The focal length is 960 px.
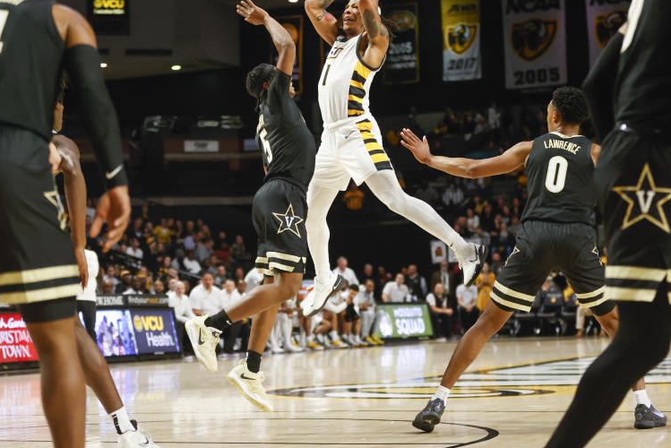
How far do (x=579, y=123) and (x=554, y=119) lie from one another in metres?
0.15

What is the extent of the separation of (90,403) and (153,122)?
23.7 meters

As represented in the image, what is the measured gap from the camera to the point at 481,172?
5815 millimetres

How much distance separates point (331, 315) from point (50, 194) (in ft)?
53.0

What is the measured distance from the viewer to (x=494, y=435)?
525cm

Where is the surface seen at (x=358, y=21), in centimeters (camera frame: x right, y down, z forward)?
(17, -151, 717)

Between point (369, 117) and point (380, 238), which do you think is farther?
point (380, 238)

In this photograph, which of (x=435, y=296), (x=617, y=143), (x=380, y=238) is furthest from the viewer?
(x=380, y=238)

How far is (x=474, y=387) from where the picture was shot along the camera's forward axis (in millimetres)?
8523

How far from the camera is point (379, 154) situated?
6.98 meters

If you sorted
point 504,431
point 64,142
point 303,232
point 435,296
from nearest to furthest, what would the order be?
point 64,142
point 504,431
point 303,232
point 435,296

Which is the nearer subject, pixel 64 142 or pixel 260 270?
pixel 64 142

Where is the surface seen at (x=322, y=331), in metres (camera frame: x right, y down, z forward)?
(-0.25, 2.13, 18.96)

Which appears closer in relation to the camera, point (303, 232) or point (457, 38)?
point (303, 232)

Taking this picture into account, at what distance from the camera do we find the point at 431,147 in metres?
27.8

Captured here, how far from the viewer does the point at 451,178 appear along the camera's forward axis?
1095 inches

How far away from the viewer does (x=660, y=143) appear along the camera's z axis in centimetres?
302

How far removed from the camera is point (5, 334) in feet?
43.2

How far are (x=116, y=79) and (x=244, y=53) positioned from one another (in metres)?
4.75

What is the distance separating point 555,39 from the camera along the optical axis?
25.2m

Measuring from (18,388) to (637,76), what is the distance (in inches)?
351

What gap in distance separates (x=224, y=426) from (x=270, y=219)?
4.51 ft

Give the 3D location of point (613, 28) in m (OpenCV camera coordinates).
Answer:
(7.19, -5.07, 24.87)
